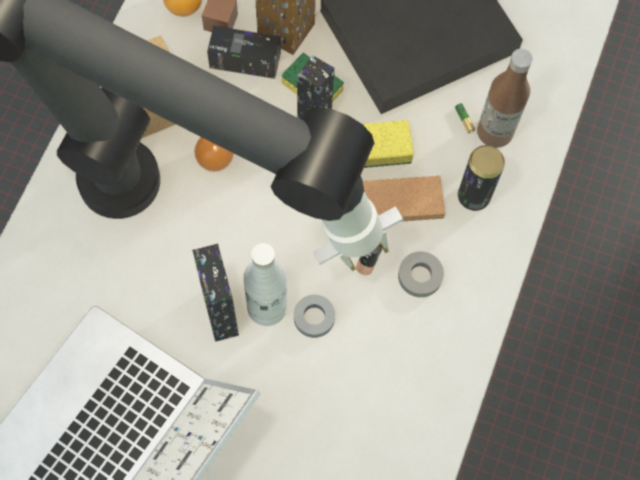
The distance from the camera to the block located at (219, 14) is 6.0 ft.
A string stretched from the spot at pixel (376, 197) to the spot at pixel (626, 307) would measure 3.1 ft.
The spot at pixel (255, 38) lies at roughly 5.9 ft from the camera.
Relative to the camera, the box located at (408, 197) sits at a depth of 5.8 ft.
The depth of the spot at pixel (204, 341) is 5.5 ft.
